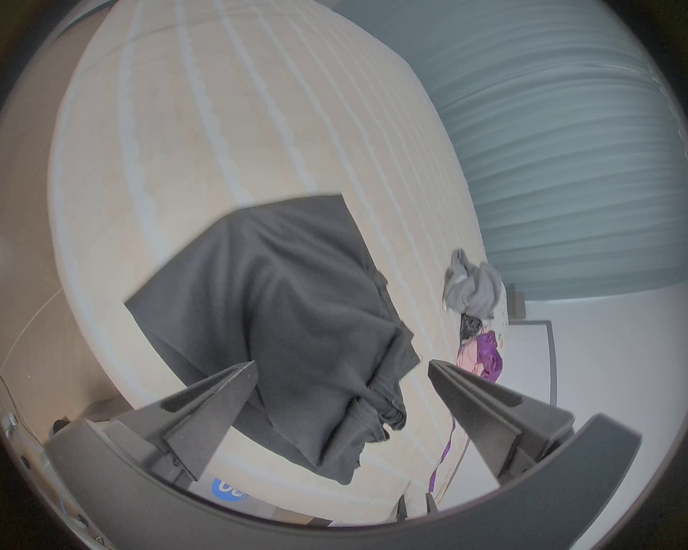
What's the distance to the spot at 435,304 from the camera position? I need it in centimeters.
Answer: approximately 37 cm
Which of the spot at 314,201 and the spot at 430,144 is at the greater distance from the camera?
Answer: the spot at 430,144
Please report the distance between the lens and the spot at 366,395. I need it in centimeters.
Answer: approximately 18 cm
Let me know the depth of the spot at 347,131. I need it in centimeters.
Answer: approximately 23 cm
What's the spatial distance between the spot at 435,304 and the spot at 347,131? I need it in centimeters.
Answer: approximately 36 cm
The spot at 399,412 — depth? I need it in centimeters.
Answer: approximately 19 cm
